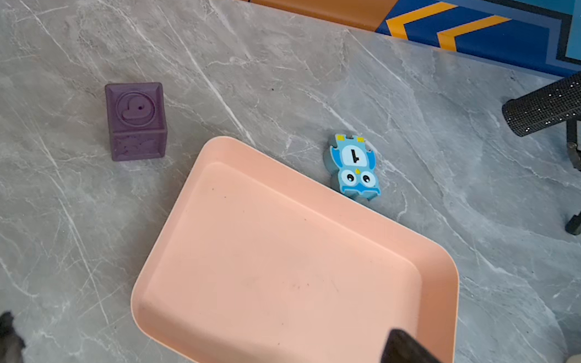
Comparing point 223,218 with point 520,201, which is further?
point 520,201

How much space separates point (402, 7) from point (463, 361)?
0.416 meters

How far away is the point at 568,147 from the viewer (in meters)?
0.572

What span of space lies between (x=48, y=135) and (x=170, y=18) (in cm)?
21.1

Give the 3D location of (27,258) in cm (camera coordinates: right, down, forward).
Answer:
(-23.1, 6.5, 29.1)

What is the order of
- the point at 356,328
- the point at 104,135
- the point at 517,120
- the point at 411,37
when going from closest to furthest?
the point at 104,135, the point at 356,328, the point at 517,120, the point at 411,37

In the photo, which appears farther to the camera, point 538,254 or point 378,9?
point 378,9

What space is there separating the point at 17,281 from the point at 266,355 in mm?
224

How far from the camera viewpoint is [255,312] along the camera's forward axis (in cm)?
35.5

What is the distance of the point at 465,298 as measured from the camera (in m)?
0.446

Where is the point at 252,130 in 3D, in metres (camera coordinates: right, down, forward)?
(-0.047, -0.056, 0.426)

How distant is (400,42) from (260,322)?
423mm

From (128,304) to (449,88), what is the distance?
1.614 ft

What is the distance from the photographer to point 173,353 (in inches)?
12.40

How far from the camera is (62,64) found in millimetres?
365

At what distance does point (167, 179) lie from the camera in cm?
36.5

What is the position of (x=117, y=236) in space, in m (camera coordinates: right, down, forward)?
(-0.163, 0.049, 0.328)

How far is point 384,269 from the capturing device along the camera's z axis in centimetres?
42.2

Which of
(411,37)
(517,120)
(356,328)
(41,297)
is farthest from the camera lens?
(411,37)

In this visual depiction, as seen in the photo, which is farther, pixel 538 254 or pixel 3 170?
pixel 538 254

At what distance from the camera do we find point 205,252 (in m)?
0.356

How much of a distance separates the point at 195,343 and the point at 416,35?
0.520 metres

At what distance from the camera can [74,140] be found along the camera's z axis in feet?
1.121
